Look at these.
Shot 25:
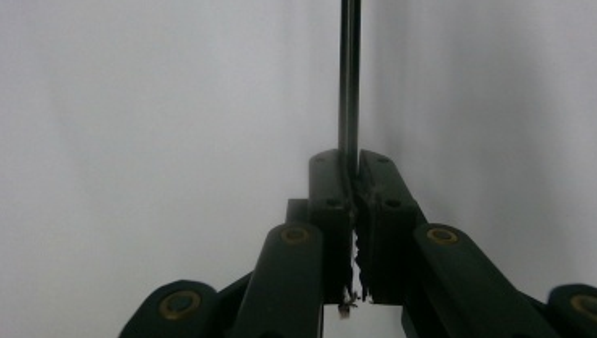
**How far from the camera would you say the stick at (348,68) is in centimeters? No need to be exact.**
9 centimeters

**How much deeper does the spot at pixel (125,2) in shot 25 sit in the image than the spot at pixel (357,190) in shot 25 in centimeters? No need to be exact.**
6 centimeters

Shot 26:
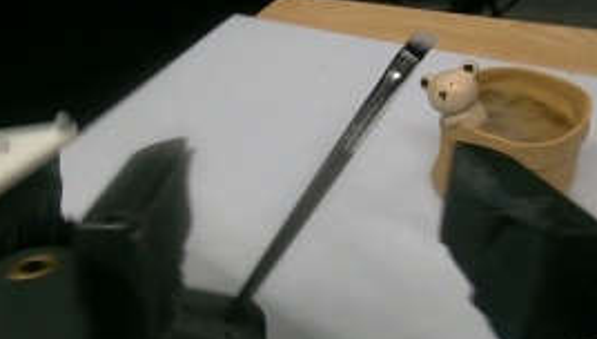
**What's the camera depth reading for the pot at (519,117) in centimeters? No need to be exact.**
32 centimeters

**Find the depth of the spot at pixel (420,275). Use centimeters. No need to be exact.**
31 centimeters

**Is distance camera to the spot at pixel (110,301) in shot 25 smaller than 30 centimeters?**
Yes

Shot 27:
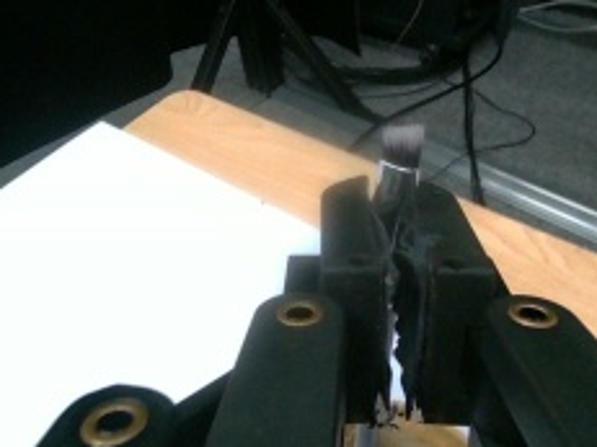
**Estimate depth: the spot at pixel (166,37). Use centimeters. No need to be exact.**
138 centimeters

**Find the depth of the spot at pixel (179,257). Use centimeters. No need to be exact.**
40 centimeters

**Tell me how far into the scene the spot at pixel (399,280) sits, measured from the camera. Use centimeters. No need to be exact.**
9 centimeters

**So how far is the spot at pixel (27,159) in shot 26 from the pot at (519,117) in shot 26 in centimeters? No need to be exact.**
29 centimeters

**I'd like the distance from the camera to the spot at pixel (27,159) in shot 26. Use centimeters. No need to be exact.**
18 centimeters

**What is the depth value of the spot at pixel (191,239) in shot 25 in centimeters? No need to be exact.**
16 centimeters

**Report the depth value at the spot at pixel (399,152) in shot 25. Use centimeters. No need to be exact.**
15 centimeters

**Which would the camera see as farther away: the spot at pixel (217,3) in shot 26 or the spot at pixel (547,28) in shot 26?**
The spot at pixel (217,3) in shot 26

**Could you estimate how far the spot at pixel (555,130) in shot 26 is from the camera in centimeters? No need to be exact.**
30 centimeters

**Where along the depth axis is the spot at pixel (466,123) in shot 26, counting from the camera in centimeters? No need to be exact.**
28 centimeters

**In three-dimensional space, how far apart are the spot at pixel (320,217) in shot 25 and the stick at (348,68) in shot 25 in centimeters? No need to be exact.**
4 centimeters

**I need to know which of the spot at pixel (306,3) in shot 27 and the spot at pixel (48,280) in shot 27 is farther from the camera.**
The spot at pixel (306,3) in shot 27

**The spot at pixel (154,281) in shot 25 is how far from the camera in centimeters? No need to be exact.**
16 centimeters

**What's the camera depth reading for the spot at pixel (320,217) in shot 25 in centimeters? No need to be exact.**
8 centimeters

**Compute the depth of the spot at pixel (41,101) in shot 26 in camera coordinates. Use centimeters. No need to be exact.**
97 centimeters

